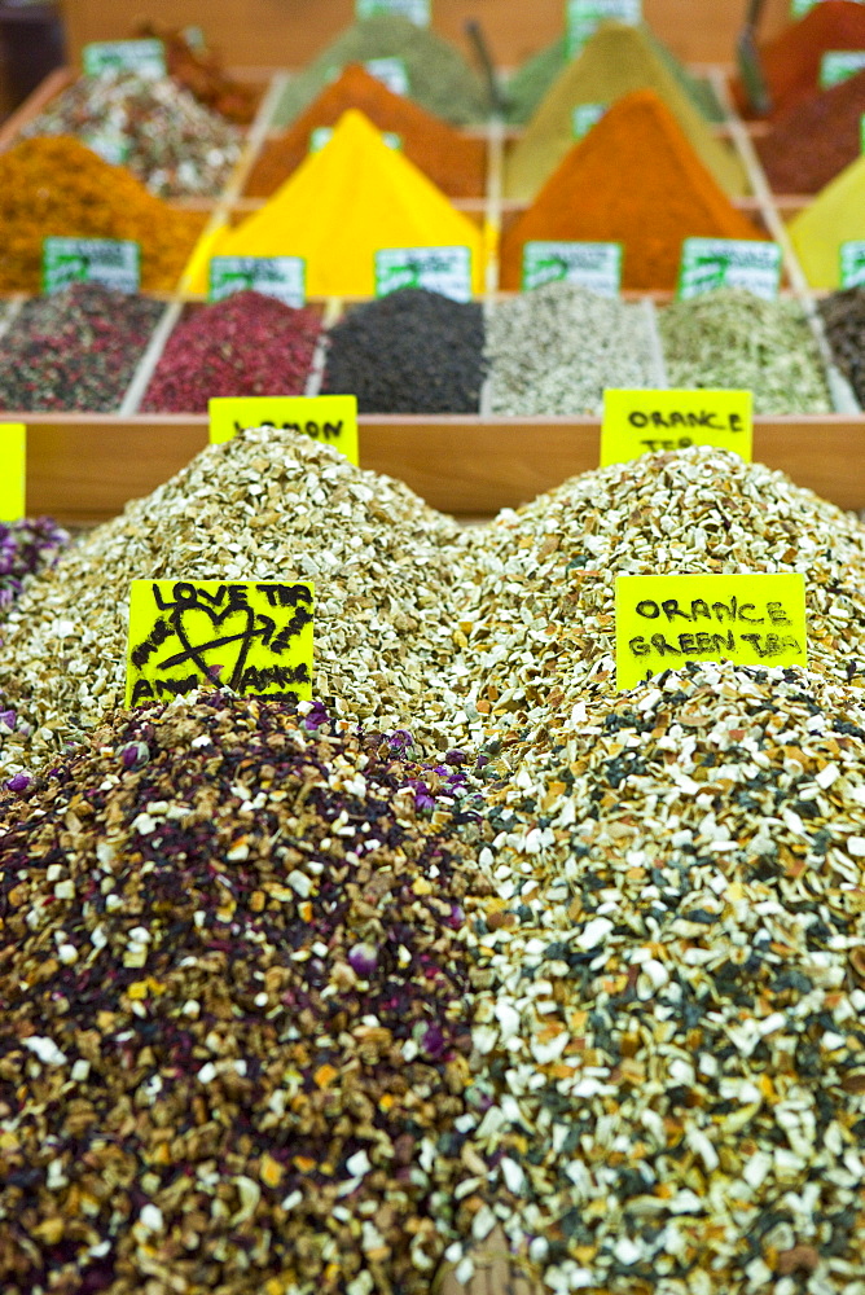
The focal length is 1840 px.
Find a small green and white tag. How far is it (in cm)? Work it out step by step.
Pixel: (729, 267)
Edge pixels: (679, 267), (780, 266)
Apparent span = sqrt((780 - 679)^2 + (267 - 266)^2) = 101 px
Real span: about 8.7 cm
Depth = focal length * real span / apparent span = 1840 * 8.7 / 101 = 158.5 cm
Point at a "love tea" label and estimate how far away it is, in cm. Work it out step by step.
Pixel: (219, 639)
Edge pixels: (128, 641), (311, 637)
Apparent span = sqrt((311 - 128)^2 + (641 - 637)^2) = 183 px
Real span: about 11.1 cm
Depth = focal length * real span / apparent span = 1840 * 11.1 / 183 = 111.6 cm
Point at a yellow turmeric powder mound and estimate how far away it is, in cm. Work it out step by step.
Pixel: (347, 215)
Edge pixels: (200, 249), (448, 202)
Apparent span = sqrt((448 - 200)^2 + (249 - 202)^2) = 252 px
Real span: about 22.6 cm
Depth = focal length * real span / apparent span = 1840 * 22.6 / 252 = 165.0 cm
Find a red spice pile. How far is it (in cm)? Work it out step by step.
Pixel: (628, 197)
Edge pixels: (506, 231), (711, 176)
Apparent span = sqrt((711 - 506)^2 + (231 - 176)^2) = 212 px
Real span: about 18.9 cm
Depth = focal length * real span / apparent span = 1840 * 18.9 / 212 = 164.0 cm
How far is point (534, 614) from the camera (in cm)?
118.9
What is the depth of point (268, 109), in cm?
202.7
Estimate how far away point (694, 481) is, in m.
1.21
